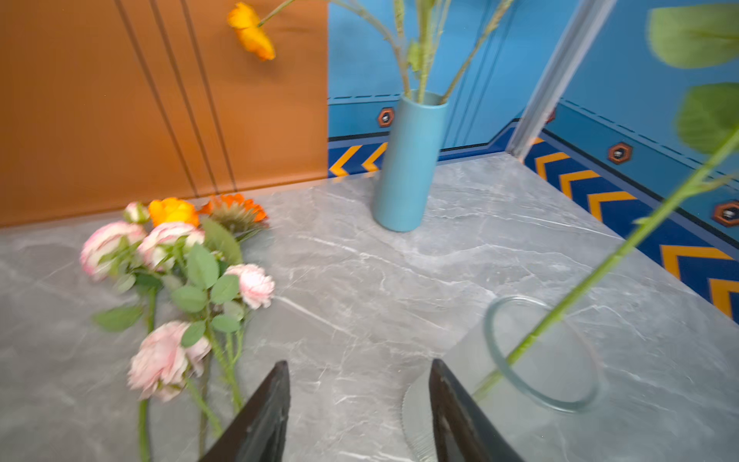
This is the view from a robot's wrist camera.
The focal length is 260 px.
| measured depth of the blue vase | 37 cm |
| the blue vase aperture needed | 8 cm |
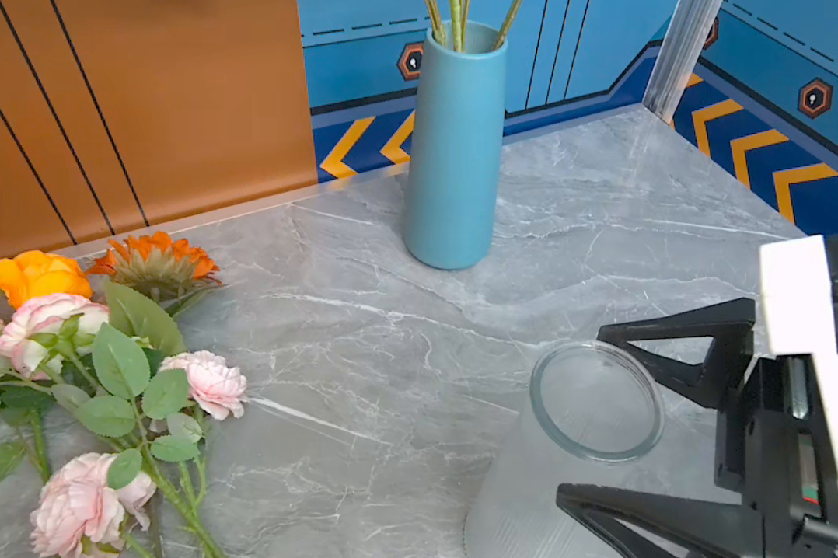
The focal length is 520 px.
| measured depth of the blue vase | 43 cm |
